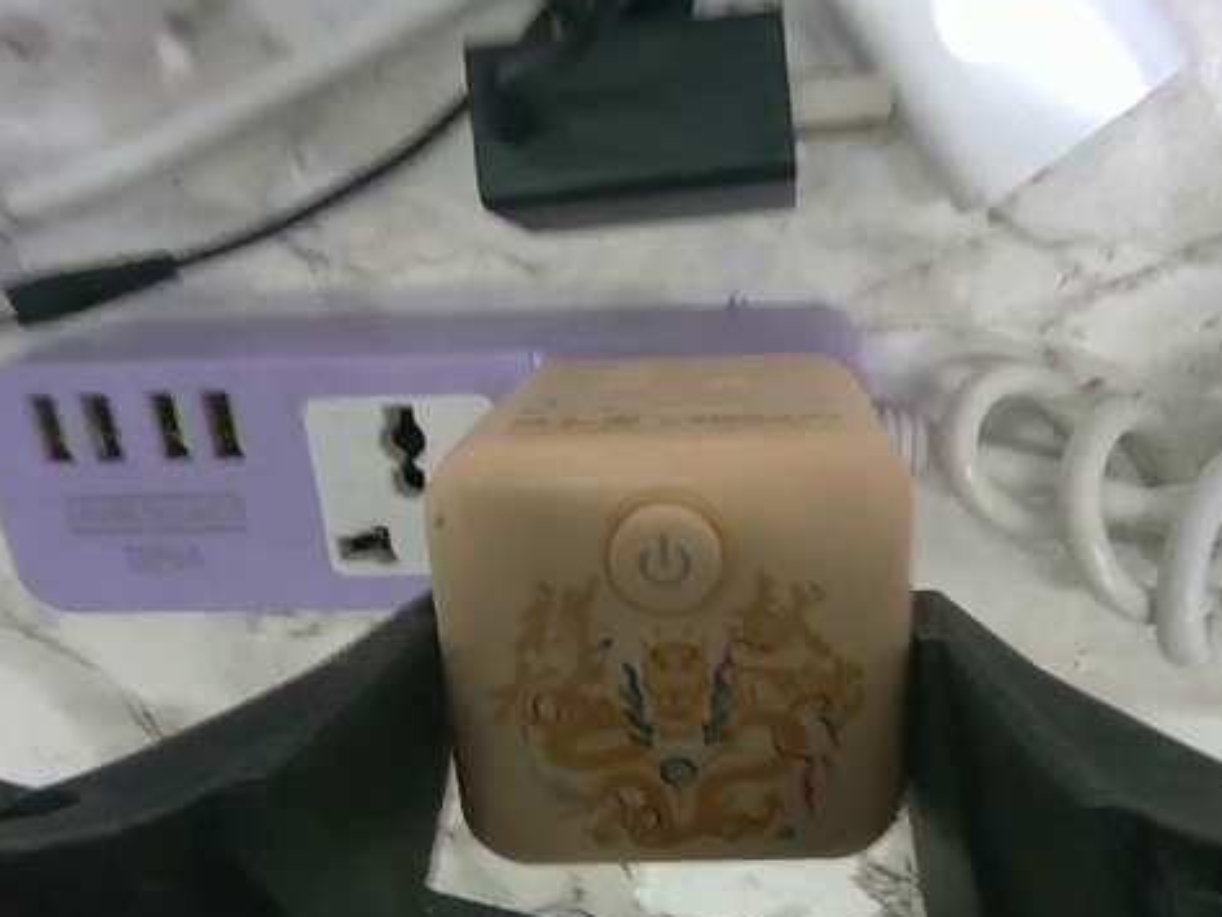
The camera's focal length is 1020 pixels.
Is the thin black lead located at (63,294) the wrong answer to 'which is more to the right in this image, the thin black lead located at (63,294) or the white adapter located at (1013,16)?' yes
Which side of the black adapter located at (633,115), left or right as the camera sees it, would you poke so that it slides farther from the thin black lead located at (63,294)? left
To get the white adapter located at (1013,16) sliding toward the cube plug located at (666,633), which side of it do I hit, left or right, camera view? right
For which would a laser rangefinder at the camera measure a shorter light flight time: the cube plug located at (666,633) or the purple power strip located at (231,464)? the cube plug
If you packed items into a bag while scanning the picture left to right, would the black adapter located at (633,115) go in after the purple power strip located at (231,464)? yes
